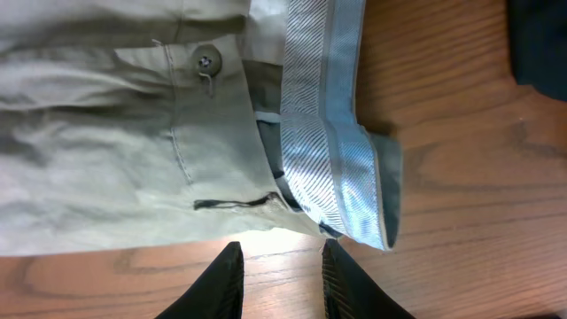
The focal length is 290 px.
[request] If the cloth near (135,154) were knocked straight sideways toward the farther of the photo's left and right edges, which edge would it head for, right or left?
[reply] right
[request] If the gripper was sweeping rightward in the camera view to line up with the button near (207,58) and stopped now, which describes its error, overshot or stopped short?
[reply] overshot
